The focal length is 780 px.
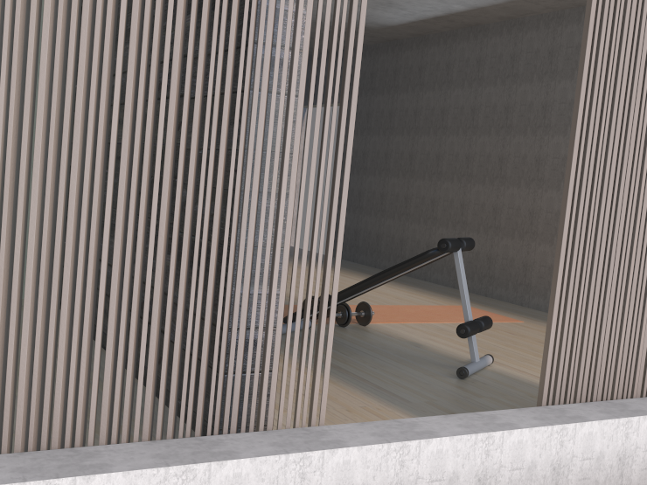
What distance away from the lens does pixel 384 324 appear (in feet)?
18.5

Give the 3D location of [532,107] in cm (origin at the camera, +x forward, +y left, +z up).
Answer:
(737, -198, 128)

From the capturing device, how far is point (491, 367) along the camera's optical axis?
4.57 metres

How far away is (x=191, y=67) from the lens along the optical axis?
2026 millimetres

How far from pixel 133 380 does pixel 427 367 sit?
260cm

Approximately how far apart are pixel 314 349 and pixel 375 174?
17.2 feet

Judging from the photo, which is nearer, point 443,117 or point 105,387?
point 105,387

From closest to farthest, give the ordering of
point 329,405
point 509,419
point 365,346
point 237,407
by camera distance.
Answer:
1. point 237,407
2. point 509,419
3. point 329,405
4. point 365,346

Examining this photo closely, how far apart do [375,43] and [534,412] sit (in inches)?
300

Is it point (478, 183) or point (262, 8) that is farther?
point (478, 183)

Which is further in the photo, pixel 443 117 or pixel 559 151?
pixel 443 117

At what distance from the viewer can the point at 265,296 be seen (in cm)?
221

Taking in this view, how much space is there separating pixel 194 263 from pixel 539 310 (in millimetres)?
5626

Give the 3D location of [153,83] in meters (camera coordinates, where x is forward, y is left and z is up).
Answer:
(1.98, 0.43, 0.41)

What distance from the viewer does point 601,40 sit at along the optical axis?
9.10 feet

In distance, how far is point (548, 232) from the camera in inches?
280

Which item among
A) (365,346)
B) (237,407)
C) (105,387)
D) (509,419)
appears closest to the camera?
(105,387)

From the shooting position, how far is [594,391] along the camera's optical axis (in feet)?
9.77

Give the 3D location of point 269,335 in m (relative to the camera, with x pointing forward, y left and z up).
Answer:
(2.23, 0.15, -0.27)

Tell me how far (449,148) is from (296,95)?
5840 millimetres

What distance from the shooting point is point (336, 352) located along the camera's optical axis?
4562 millimetres

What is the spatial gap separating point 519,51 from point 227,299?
6.15m

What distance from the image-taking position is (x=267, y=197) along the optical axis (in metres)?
2.75
